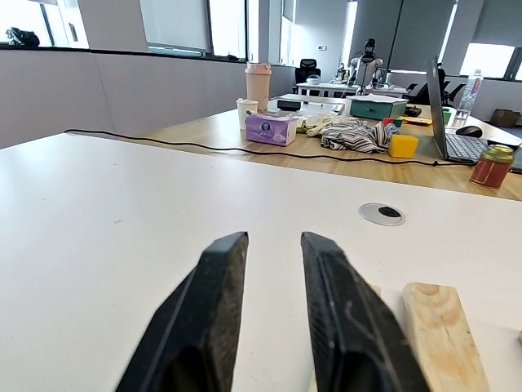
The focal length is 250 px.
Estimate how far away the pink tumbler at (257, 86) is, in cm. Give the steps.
Physical size ≈ 8.0 cm
Edge pixels: (246, 86), (268, 87)
Size in pixels = √((268 − 246)² + (87 − 86)²) = 22 px
Depth = focal length × physical size / size in pixels = 250 × 8.0 / 22 = 90.9 cm
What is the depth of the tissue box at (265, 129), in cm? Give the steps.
Physical size ≈ 13.8 cm
Edge pixels: (246, 127), (295, 132)
Size in pixels = √((295 − 246)² + (132 − 127)²) = 49 px
Depth = focal length × physical size / size in pixels = 250 × 13.8 / 49 = 70.4 cm
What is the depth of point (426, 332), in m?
0.166
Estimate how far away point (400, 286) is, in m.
0.224
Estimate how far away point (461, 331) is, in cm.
16.7
